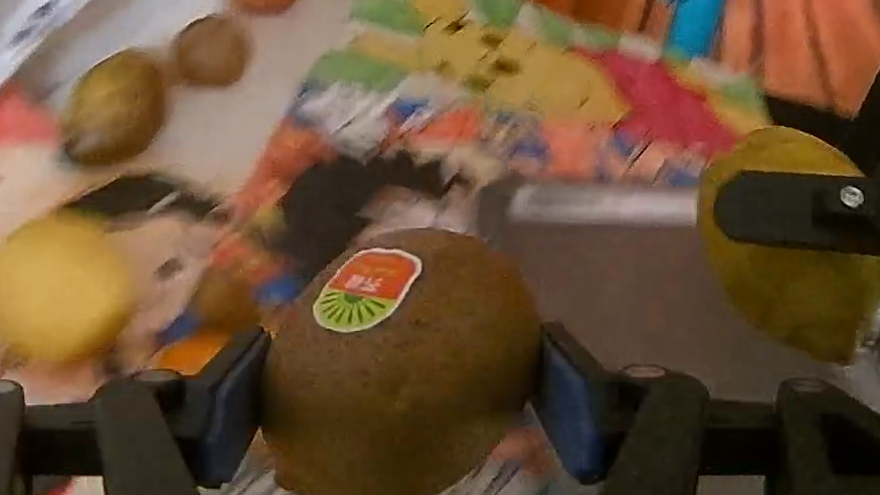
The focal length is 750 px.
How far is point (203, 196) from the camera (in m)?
0.363
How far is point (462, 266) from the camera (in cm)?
12.9
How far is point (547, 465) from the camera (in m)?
0.268
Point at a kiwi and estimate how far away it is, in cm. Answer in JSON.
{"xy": [373, 418], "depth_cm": 11.3}
